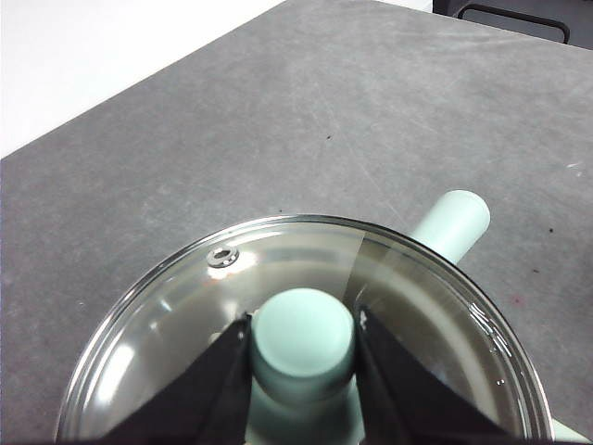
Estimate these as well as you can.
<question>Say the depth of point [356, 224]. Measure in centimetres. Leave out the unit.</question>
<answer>18.4</answer>
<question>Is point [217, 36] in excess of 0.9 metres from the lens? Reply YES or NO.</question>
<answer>NO</answer>
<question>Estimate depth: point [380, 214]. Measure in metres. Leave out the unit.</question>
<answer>0.395</answer>
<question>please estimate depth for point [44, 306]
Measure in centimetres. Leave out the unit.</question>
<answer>34.1</answer>
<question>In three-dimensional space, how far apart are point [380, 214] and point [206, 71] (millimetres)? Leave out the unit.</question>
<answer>341</answer>
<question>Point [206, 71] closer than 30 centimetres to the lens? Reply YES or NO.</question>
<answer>NO</answer>
